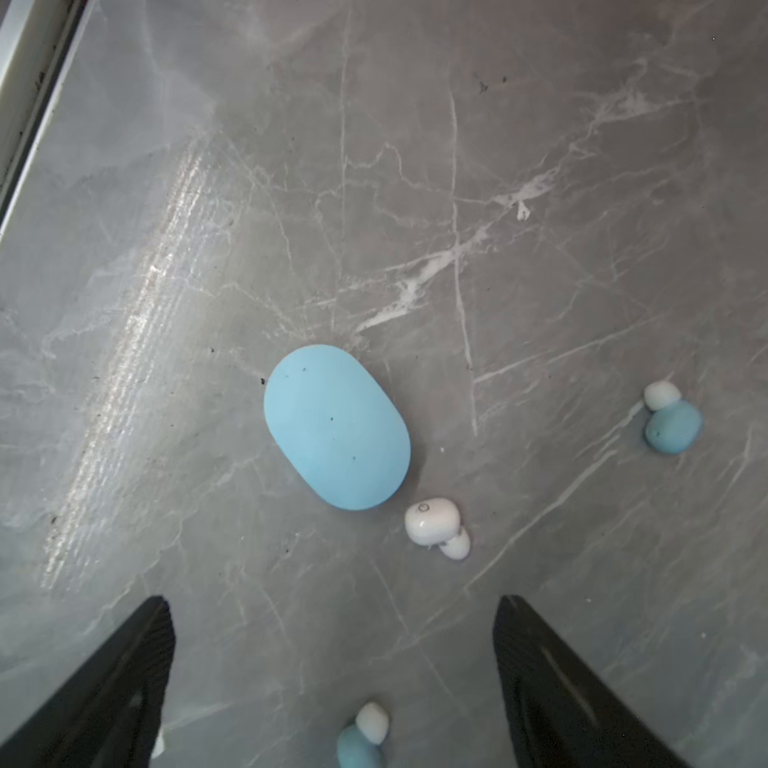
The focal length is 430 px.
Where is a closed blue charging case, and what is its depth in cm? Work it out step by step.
Pixel: (338, 426)
Opposite edges: (284, 357), (391, 497)
Span in the image = √((391 - 284)² + (497 - 357)²) = 176 px
Actual span ≈ 5.9 cm
Distance = focal length · actual span / span in the image = 430 · 5.9 / 176 = 14.4 cm
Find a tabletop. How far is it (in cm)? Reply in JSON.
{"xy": [597, 199], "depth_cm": 18.7}
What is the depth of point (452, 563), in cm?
17.6
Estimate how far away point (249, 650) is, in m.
0.17
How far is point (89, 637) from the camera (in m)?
0.17
